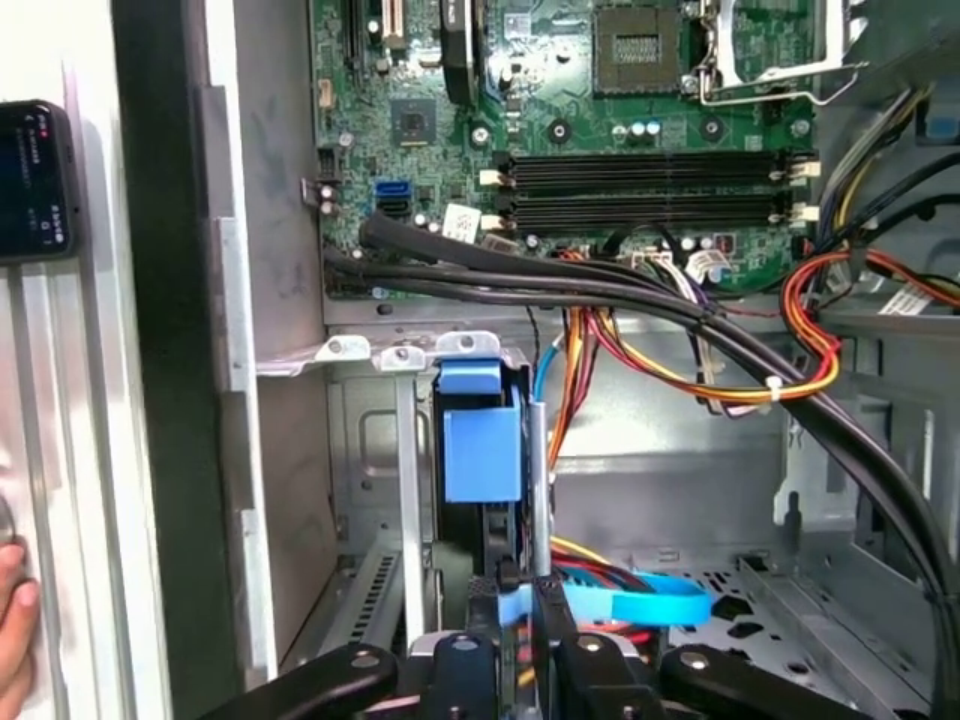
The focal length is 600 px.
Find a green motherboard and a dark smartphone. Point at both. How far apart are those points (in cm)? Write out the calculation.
Green motherboard: pixel (581, 78), depth: about 28.9 cm
Dark smartphone: pixel (38, 171), depth: about 30.1 cm
Gap in the image plane: about 28.0 cm
Depth gap = 30.1 - 28.9 = 1.2 cm
Distance = sqrt(gap in the image plane^2 + depth gap^2) = sqrt(28.0^2 + 1.2^2) = 28.0 cm
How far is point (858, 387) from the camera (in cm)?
26.3
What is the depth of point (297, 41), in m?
0.276
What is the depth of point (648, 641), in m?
0.179
